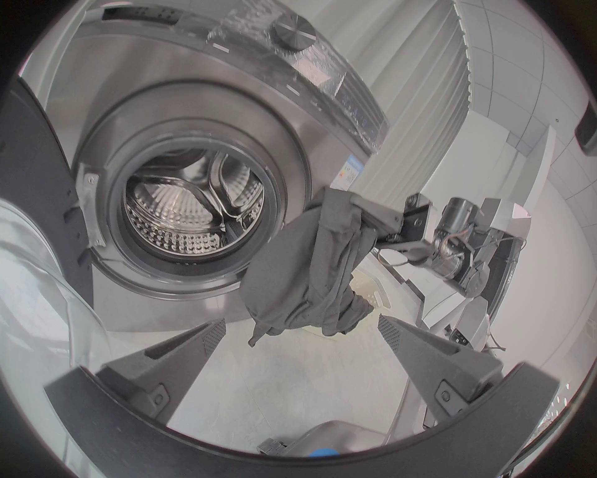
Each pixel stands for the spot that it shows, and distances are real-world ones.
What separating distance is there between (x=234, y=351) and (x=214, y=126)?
0.670m

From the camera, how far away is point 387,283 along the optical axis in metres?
1.897

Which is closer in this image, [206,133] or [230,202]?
[206,133]

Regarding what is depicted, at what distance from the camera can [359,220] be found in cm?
17.7

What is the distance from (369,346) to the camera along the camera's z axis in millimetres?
853

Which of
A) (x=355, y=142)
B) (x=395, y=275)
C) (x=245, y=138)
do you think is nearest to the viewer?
(x=245, y=138)

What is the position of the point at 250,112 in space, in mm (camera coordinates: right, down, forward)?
(-65, -172, 180)

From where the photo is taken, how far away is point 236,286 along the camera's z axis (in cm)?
42.3

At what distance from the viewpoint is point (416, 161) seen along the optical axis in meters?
1.326

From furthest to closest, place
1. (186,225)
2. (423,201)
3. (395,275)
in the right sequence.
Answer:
(395,275)
(186,225)
(423,201)

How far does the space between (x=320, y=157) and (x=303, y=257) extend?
0.196 m

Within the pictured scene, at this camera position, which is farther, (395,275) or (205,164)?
(395,275)

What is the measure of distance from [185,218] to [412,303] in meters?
2.494

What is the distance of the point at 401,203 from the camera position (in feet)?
6.037

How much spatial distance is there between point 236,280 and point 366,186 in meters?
1.187

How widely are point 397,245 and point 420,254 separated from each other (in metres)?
0.046

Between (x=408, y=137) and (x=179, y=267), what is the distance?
5.282 feet

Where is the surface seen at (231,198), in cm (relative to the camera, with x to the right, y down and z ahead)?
(-24.9, -15.2, 56.6)

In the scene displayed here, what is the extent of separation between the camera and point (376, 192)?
1336 millimetres

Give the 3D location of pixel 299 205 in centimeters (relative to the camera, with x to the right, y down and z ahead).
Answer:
(0.4, -7.2, 34.4)

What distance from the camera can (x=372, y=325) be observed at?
103.7 centimetres

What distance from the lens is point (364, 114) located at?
243mm
